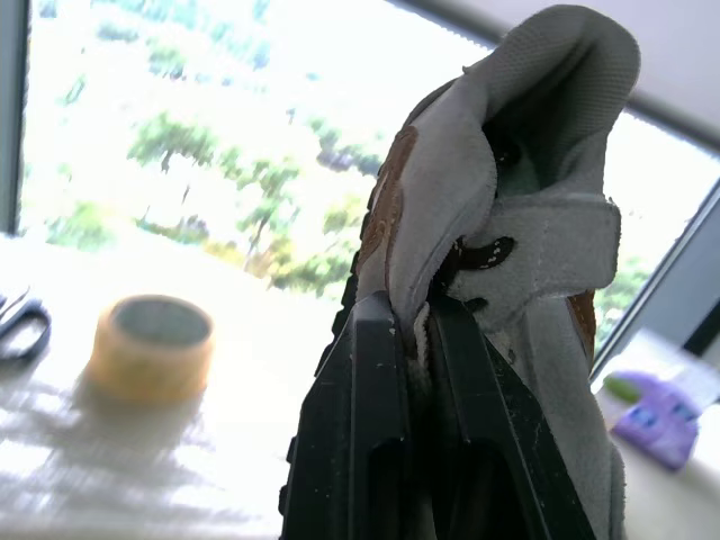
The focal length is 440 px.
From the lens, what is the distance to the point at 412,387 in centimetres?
7.4

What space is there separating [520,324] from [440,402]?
3.2 centimetres

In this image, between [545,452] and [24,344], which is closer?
[545,452]

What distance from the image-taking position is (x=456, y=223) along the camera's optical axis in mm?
82

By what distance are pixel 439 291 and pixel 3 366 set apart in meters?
0.379

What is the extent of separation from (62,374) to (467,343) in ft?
1.217

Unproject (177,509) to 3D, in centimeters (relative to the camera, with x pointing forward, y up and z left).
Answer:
(27.7, -15.2, 11.8)

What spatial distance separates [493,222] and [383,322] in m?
0.032

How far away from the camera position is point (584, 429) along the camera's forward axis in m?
0.089

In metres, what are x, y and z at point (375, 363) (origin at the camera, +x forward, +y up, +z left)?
(0.067, -0.014, -0.002)

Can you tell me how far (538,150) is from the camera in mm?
107

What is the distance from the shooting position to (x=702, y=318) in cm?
92.8

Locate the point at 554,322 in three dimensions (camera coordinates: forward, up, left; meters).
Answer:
(0.090, -0.011, -0.039)

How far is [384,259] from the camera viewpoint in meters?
0.092

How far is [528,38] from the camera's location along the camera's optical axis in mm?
95

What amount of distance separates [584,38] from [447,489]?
94 mm

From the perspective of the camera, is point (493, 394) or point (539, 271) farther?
point (539, 271)

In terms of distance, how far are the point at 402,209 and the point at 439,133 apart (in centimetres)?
1.8

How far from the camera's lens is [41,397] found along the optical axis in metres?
0.316

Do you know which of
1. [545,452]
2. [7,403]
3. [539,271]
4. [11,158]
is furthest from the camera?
[11,158]

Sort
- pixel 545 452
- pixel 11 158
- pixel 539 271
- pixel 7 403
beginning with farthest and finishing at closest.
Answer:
pixel 11 158 → pixel 7 403 → pixel 539 271 → pixel 545 452

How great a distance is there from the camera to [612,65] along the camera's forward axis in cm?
9.4

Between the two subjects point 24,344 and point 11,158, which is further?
point 11,158
